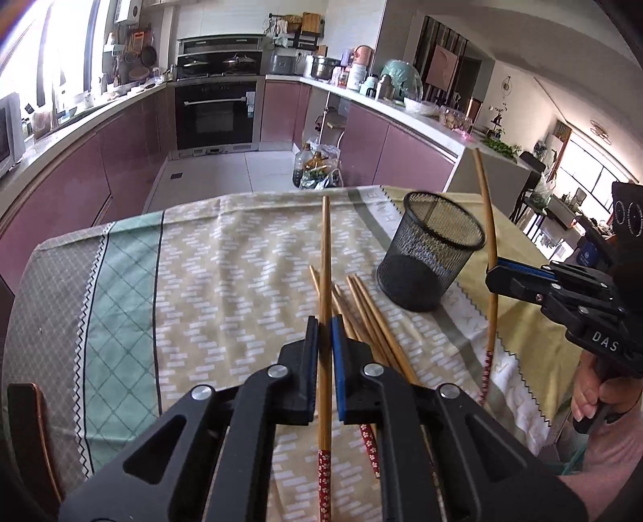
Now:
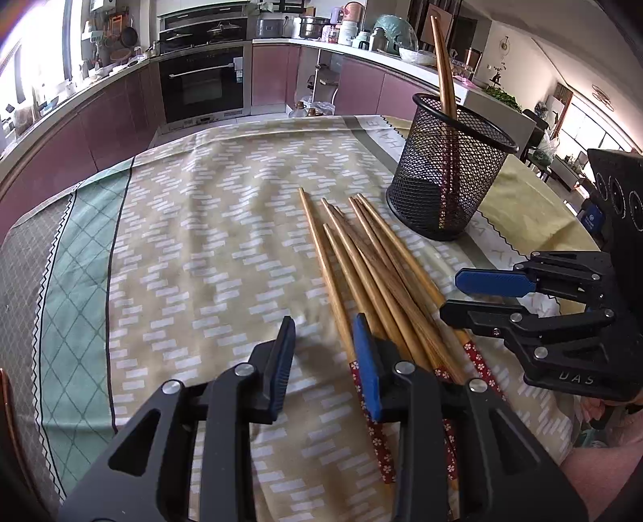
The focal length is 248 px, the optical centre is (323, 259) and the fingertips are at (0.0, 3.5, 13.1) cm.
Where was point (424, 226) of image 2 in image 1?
[405, 300]
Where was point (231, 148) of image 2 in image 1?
[251, 219]
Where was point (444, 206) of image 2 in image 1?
[423, 283]
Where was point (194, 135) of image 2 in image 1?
[218, 200]
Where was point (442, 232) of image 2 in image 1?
[419, 304]
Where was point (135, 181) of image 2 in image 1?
[167, 238]
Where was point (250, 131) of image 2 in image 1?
[268, 203]
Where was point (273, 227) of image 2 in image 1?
[287, 300]
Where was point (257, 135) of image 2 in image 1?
[273, 207]
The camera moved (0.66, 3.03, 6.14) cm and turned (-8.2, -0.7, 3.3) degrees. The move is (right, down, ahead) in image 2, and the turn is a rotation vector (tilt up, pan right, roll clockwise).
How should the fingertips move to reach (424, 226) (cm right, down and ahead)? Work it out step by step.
Same point in image 1: (405, 300)
Lens distortion: too large to triangulate
Depth by eye ≈ 18.8 cm
Right of the camera ≈ 8.2 cm
Down from the camera ≈ -2.7 cm
Offset = (right, down, depth) − fingertips = (8.2, -2.7, 18.8) − (0.0, 3.5, 13.1) = (8.2, -6.2, 5.7) cm
Would the fingertips close on that exact spot? no
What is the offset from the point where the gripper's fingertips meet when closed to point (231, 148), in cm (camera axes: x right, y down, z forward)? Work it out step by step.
Same point in image 1: (251, 219)
Lens distortion: too large to triangulate
Depth by eye ≈ 23.4 cm
Right of the camera ≈ -9.9 cm
Down from the camera ≈ -11.9 cm
Offset = (right, down, depth) − fingertips = (-9.9, -11.9, 23.4) − (0.0, 3.5, 13.1) = (-9.9, -15.4, 10.3) cm
Would the fingertips close on that exact spot? no
